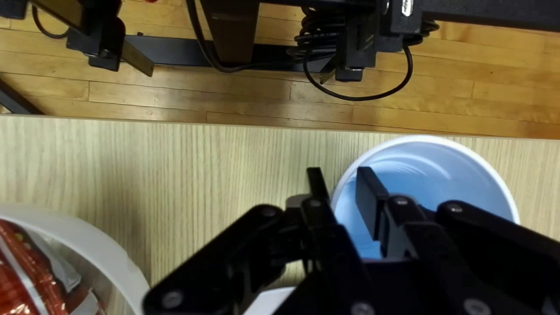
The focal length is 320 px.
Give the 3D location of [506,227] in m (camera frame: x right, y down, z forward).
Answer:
(0.076, 0.024, 0.109)

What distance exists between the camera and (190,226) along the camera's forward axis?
0.26 m

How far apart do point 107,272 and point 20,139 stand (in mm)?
141

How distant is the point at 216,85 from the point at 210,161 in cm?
77.9

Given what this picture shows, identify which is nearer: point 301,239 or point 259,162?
point 301,239

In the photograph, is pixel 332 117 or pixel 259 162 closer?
pixel 259 162

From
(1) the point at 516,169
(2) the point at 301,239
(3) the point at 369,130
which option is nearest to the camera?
(2) the point at 301,239

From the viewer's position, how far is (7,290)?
0.527ft

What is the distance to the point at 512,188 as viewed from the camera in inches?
11.56

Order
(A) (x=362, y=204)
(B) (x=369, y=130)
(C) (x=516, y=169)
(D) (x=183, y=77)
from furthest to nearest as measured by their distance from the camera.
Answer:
(B) (x=369, y=130) → (D) (x=183, y=77) → (C) (x=516, y=169) → (A) (x=362, y=204)

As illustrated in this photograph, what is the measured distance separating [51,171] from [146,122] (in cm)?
7.7

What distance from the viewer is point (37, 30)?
90.7cm

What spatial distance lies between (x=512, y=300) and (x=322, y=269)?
0.05 meters

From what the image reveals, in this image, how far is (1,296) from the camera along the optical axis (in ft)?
0.52

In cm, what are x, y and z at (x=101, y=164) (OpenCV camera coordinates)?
(-13.7, 0.5, 24.3)

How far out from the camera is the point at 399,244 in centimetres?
11.0

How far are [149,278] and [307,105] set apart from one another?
83.9cm

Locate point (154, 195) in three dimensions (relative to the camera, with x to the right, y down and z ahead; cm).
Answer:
(-10.0, 3.0, 25.1)

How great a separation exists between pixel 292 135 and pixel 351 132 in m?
0.05

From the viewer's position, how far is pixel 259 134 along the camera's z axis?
0.26 m

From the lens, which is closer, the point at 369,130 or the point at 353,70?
the point at 353,70

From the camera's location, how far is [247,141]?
0.844 ft

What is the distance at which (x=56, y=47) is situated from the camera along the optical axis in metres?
0.92
